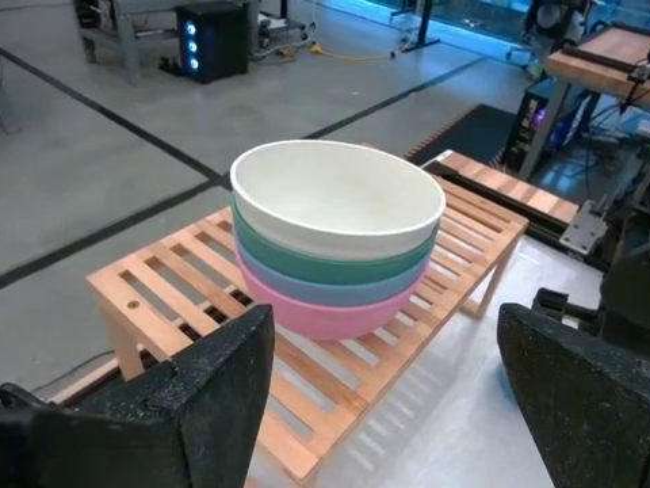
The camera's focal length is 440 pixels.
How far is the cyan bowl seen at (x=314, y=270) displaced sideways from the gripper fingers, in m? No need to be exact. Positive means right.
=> -0.03
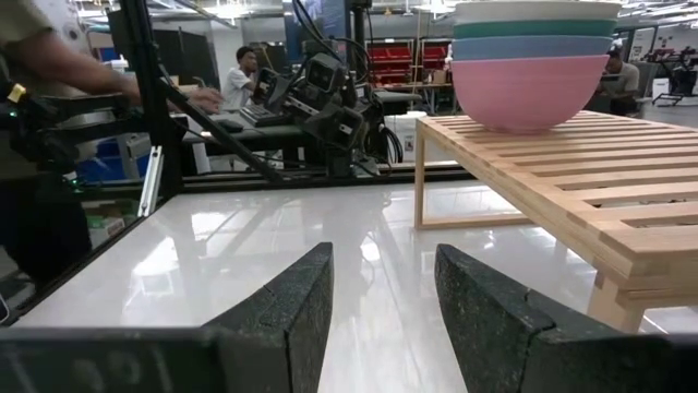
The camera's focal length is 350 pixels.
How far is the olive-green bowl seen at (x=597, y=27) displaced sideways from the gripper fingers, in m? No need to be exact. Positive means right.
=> 0.20
